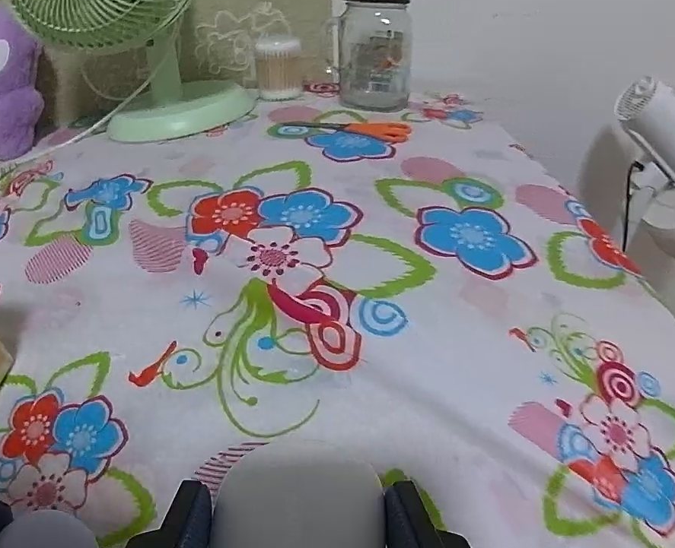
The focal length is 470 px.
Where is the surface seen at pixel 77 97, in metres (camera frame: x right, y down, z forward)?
(-0.350, -0.269, 0.556)

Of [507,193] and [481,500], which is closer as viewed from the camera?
[481,500]

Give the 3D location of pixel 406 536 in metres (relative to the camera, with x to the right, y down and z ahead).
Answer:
(0.016, 0.054, 0.086)

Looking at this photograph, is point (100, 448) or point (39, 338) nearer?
point (100, 448)

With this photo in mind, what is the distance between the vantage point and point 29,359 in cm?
21.2

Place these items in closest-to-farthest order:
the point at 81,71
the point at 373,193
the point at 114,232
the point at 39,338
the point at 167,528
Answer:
the point at 167,528, the point at 39,338, the point at 114,232, the point at 373,193, the point at 81,71

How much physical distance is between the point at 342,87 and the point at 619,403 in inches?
16.94

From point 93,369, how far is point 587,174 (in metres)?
0.814

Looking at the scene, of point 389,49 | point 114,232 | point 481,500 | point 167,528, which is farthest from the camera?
point 389,49

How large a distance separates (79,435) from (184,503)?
11.6 centimetres

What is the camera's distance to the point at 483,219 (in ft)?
1.053

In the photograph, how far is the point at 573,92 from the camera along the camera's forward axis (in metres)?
0.651

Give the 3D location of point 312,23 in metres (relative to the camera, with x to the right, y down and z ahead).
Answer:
(-0.025, -0.338, 0.563)

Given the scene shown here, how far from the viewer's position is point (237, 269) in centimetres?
25.4

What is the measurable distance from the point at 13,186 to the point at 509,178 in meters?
0.473

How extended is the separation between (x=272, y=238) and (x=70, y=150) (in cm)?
33.6

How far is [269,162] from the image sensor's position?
0.389m

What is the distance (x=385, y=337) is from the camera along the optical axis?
0.226 metres

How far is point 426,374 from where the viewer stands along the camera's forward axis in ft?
0.679

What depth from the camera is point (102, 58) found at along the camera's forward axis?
1.755ft

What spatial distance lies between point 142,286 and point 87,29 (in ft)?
0.932

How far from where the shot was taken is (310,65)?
1.952ft
